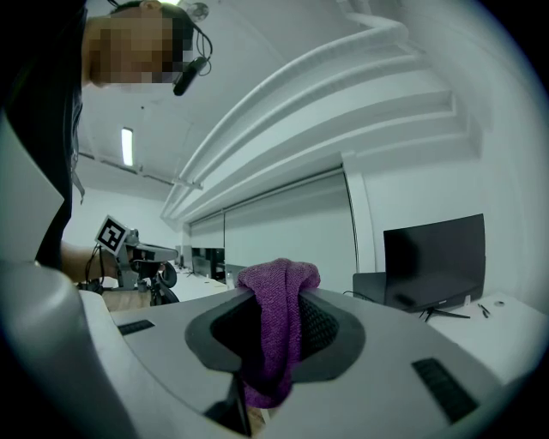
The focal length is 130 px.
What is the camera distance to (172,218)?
9.861 ft

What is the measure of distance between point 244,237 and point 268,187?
69.4cm

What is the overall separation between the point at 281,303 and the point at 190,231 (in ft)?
11.696

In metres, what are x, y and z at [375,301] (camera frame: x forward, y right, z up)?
(0.519, 0.515, -0.433)

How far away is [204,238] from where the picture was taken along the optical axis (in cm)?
232.0

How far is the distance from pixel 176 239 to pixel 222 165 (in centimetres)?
278.9

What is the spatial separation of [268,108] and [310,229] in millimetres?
1537

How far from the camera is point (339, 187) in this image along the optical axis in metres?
0.984

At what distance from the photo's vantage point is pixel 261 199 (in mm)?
1501

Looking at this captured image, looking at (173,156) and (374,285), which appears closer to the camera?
(374,285)

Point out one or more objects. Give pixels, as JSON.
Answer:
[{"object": "cloth", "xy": [277, 333]}]

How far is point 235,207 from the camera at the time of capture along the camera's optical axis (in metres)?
1.758

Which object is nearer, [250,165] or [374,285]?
[374,285]

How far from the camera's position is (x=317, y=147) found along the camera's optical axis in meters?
0.927

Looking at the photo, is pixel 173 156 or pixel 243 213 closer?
pixel 243 213

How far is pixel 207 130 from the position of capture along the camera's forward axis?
6.514 ft

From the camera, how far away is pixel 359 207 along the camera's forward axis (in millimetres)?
695

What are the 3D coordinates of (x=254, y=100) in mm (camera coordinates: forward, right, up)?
(606, -139, 709)
